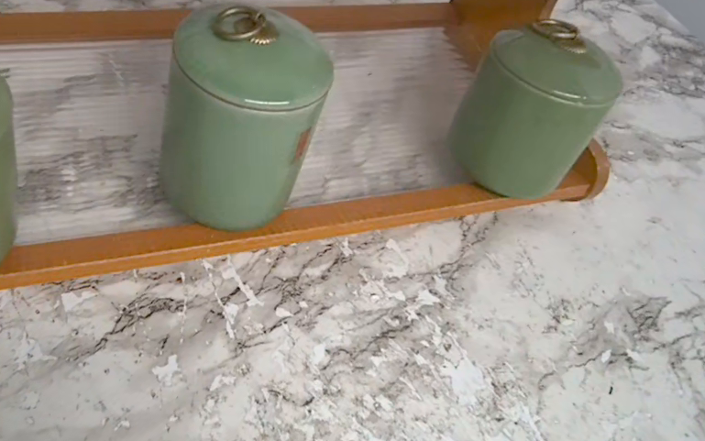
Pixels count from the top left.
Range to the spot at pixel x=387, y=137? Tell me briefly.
44.4 centimeters from the camera.
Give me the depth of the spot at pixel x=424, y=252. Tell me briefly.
40.9 centimeters from the camera.
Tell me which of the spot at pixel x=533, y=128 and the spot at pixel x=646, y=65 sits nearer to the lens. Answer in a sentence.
The nearer one is the spot at pixel x=533, y=128.
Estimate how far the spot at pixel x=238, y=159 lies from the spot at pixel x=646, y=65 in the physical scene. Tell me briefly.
Around 47.8 centimeters, point to point.
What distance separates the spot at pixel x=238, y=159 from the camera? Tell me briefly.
29.2 centimeters, roughly.
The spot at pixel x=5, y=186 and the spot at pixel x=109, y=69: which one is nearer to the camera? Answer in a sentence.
The spot at pixel x=5, y=186 is the nearer one.
